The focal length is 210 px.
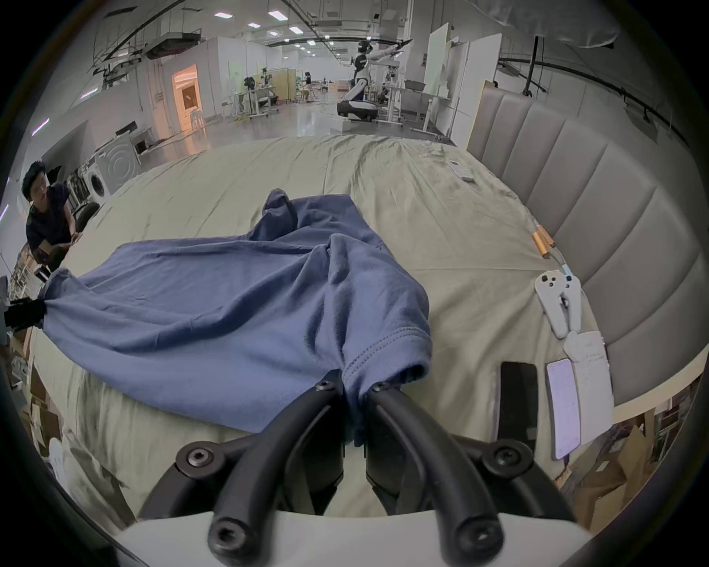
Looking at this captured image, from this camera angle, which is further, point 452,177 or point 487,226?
point 452,177

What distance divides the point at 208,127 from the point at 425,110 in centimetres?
544.2

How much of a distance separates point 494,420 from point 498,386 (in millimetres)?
44

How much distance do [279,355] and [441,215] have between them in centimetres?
39.4

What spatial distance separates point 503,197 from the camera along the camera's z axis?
50.1cm

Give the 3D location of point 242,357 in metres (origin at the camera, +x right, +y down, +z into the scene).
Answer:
(-0.120, 0.079, 0.196)

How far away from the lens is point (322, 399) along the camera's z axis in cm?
7.9

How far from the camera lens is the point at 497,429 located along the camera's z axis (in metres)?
0.17

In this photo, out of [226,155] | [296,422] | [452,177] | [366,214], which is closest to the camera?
[296,422]

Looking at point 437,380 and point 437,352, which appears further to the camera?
point 437,352

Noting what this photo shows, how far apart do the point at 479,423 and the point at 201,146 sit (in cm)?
467.8

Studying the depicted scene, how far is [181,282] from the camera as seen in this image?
0.25 m

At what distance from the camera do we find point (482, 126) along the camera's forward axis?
0.60 meters

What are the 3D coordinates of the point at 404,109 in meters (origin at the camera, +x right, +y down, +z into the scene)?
(1.130, -3.979, 3.625)

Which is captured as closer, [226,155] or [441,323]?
[441,323]

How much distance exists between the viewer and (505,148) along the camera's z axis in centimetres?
51.1

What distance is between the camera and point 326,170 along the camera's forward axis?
1.640 ft

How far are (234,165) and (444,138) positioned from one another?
131.05 inches

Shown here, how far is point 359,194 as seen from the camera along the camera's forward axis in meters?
0.43

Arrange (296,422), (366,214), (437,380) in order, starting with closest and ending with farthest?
(296,422), (437,380), (366,214)

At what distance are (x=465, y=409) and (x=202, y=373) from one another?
29.8 centimetres

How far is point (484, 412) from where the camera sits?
189mm

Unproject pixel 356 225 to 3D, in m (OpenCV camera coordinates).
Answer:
(0.003, -0.097, 0.339)
